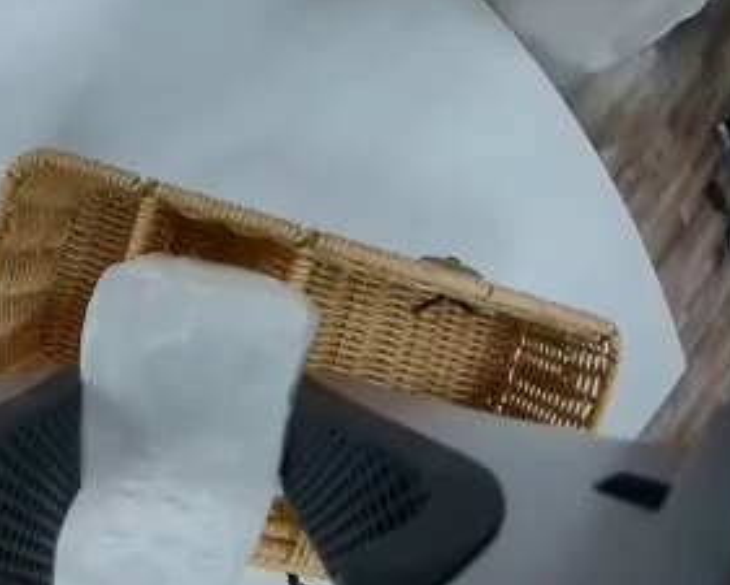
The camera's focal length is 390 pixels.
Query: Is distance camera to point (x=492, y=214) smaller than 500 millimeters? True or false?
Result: True.
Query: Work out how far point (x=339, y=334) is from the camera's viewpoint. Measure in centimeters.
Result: Looks like 25.2 centimeters.
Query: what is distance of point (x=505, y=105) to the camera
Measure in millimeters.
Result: I'd say 283 millimeters.
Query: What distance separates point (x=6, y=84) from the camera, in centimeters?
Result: Roughly 16.0 centimeters.
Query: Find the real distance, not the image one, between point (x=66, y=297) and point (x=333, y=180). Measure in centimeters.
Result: Looks like 18.4 centimeters.
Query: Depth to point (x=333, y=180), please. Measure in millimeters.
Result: Its depth is about 245 millimeters.
